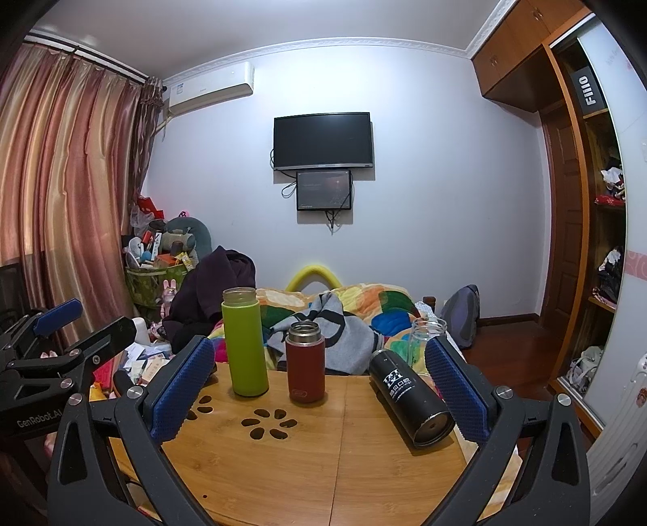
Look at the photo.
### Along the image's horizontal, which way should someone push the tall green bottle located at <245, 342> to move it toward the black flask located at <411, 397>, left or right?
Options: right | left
right

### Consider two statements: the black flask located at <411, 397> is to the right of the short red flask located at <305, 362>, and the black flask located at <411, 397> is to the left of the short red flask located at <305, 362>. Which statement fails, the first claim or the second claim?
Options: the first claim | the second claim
the second claim

